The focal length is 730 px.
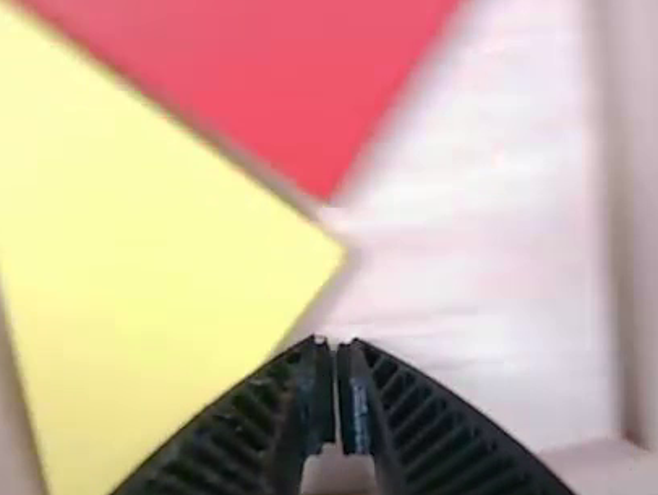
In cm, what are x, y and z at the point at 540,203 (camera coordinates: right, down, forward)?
(3.7, -0.8, 12.5)

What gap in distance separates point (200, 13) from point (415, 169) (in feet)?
0.134

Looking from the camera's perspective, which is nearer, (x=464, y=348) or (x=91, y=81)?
(x=91, y=81)

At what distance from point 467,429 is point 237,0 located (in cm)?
7.1

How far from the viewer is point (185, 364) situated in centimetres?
12.2

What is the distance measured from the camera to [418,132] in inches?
4.73

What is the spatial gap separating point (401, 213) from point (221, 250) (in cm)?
3.0

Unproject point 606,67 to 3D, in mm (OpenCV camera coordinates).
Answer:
(46, -30, 120)

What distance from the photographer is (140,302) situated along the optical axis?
119 millimetres

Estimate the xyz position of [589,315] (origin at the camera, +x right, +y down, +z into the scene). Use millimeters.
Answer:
(48, 12, 131)

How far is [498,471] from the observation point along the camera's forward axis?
0.096 metres

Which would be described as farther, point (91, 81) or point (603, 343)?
point (603, 343)

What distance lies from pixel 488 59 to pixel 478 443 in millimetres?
60

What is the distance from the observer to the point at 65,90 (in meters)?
0.110

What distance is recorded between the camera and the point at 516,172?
4.85 inches

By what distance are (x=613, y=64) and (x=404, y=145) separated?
0.123ft

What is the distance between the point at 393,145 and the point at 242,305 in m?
0.036

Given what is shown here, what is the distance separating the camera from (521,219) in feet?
0.412

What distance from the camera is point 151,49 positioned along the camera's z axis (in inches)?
4.39

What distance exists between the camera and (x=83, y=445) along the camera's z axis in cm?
12.4

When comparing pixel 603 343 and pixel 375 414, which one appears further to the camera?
pixel 603 343
